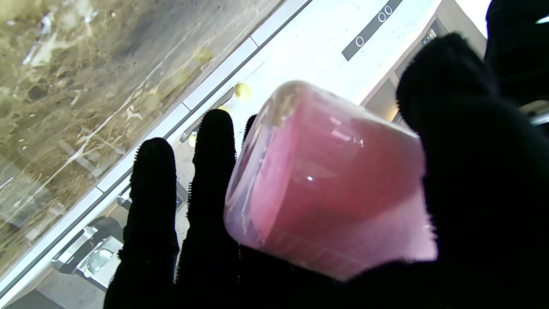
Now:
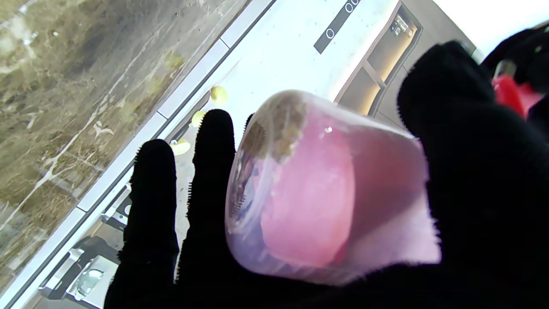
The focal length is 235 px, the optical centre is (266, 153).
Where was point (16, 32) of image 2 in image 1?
[81, 9]
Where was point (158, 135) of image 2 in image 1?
[180, 125]
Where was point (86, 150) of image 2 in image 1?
[116, 132]
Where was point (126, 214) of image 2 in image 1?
hidden
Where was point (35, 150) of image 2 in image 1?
[73, 127]
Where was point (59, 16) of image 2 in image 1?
out of view
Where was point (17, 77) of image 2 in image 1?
[72, 54]
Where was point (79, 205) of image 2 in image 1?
[98, 185]
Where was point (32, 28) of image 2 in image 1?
[95, 7]
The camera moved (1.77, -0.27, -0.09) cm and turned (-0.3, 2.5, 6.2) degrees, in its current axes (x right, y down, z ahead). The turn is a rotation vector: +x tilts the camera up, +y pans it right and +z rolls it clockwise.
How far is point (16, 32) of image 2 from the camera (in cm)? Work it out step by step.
Match in image 1: (81, 9)
Lens distortion: too large to triangulate
Depth by eye: about 11.3 cm
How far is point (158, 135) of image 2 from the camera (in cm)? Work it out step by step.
Match in image 1: (180, 125)
Lens distortion: small
Without the rotation = (180, 125) rotated by (0.3, -2.5, -6.2) degrees = (165, 133)
Parallax in x = 165 - 158 = 7 px, too small to triangulate
Depth by eye: about 50.0 cm
